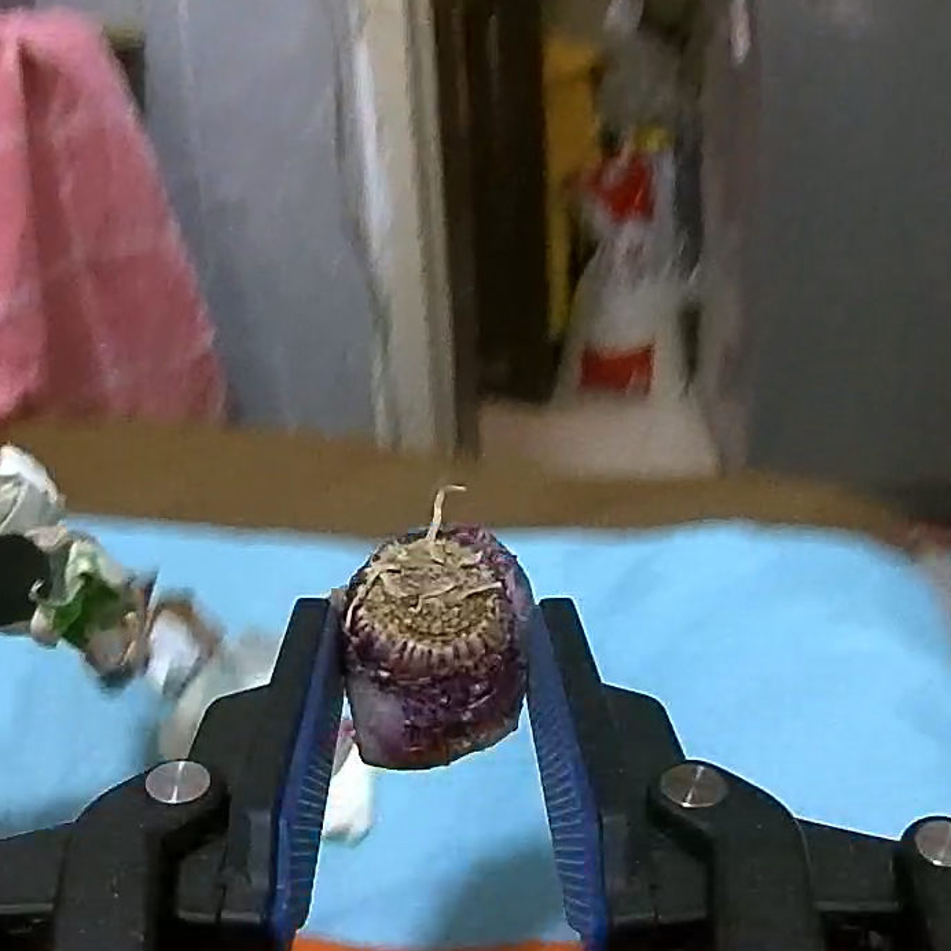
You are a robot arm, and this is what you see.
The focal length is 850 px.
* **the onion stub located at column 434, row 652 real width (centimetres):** 2.6
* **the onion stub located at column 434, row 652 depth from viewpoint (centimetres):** 11.3
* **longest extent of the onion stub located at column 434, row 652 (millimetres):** 37
